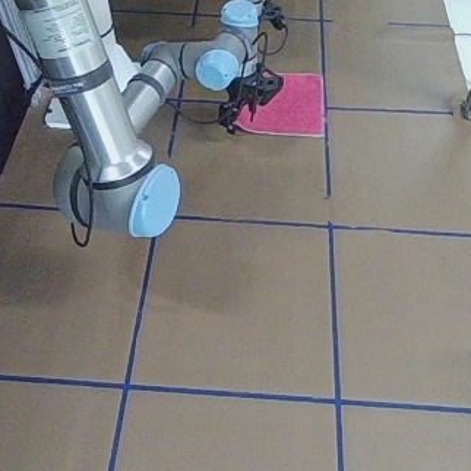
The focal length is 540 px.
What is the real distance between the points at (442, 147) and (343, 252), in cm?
43.5
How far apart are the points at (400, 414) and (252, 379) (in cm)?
27.9
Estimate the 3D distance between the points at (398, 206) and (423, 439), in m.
0.533
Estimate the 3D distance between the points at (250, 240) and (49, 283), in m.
0.449
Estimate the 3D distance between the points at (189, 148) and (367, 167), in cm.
45.2
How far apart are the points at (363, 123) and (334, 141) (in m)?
0.110
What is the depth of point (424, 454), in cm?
95.2
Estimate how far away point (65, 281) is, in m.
1.153
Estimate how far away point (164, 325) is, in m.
1.093
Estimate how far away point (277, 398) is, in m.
1.003
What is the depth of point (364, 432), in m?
0.974
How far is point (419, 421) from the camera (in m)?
0.981
